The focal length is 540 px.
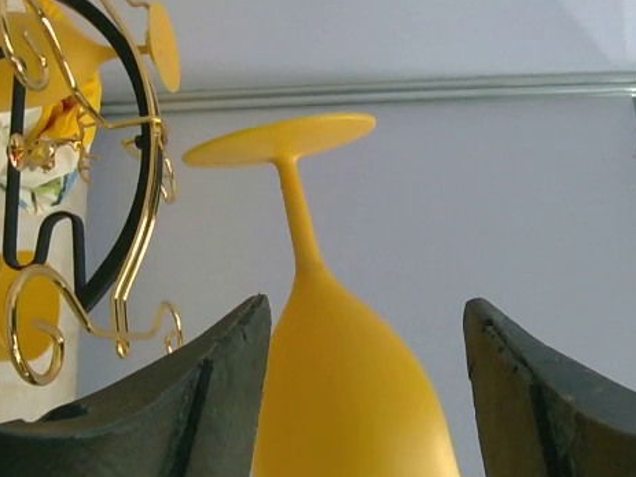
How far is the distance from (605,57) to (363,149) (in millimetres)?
432

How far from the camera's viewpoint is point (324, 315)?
0.643ft

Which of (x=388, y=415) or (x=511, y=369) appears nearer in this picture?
(x=511, y=369)

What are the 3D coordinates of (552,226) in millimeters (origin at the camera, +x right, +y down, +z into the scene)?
(394, -21, 869)

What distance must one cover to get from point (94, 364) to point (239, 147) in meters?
0.757

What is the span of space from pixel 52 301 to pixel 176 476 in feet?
1.399

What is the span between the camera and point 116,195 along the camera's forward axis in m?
0.928

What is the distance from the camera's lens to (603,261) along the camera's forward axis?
85.1 centimetres

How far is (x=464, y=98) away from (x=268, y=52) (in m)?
0.347

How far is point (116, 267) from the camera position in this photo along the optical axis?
32.6cm

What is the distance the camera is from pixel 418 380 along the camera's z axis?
0.198m

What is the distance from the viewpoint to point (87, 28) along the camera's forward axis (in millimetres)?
767

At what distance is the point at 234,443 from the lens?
11.1 centimetres

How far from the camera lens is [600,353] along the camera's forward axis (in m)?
0.821

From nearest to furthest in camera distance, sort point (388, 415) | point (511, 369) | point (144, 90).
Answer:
point (511, 369) → point (388, 415) → point (144, 90)

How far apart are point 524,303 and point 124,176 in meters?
0.699

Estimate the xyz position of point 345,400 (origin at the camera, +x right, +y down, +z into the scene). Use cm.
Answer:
(0.9, 5.5, 18.2)

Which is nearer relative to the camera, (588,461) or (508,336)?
(588,461)

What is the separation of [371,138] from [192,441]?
87.2 cm

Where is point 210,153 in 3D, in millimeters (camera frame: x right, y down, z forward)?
(-40, -32, 207)

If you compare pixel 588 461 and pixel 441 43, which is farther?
pixel 441 43

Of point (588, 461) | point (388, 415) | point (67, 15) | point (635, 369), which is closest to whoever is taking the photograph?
point (588, 461)

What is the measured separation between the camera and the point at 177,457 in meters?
0.080
